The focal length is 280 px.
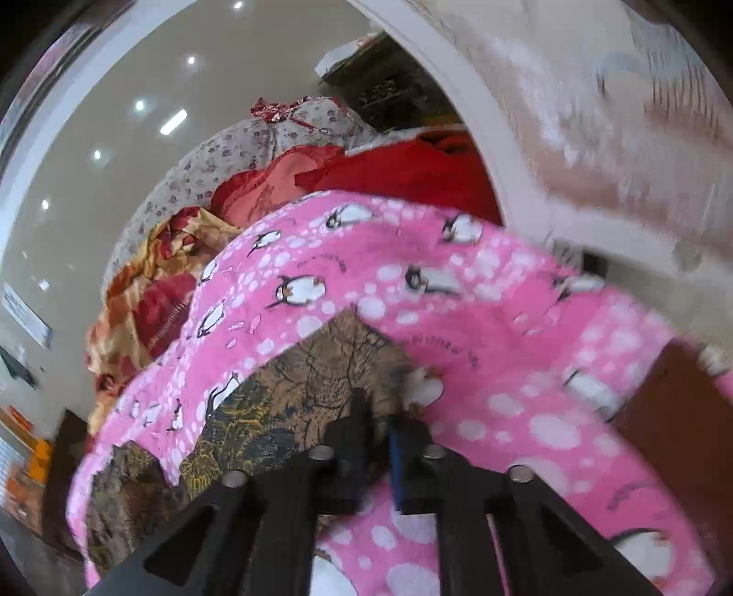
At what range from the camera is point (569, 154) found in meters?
0.119

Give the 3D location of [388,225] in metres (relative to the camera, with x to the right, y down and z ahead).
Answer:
(0.019, -0.097, 0.266)

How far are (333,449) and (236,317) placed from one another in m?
0.188

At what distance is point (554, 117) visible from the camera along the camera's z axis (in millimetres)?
108

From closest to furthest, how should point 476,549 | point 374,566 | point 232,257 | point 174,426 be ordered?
point 476,549
point 374,566
point 174,426
point 232,257

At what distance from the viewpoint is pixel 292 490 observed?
62 mm

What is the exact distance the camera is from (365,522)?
0.323 feet

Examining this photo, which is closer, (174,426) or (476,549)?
(476,549)

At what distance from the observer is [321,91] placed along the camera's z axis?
0.721m

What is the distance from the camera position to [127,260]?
0.621 metres

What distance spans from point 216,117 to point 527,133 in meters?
0.992

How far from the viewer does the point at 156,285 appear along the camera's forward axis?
1.873 feet

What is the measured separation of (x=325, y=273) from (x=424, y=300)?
8.3cm

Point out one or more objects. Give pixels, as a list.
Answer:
- blurred pale sleeve (619, 138)
- blanket (504, 358)

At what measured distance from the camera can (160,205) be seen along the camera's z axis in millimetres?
612

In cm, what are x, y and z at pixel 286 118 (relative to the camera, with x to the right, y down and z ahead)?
(-23.5, -59.3, 64.0)

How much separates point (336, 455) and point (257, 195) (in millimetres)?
681

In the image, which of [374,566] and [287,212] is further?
[287,212]
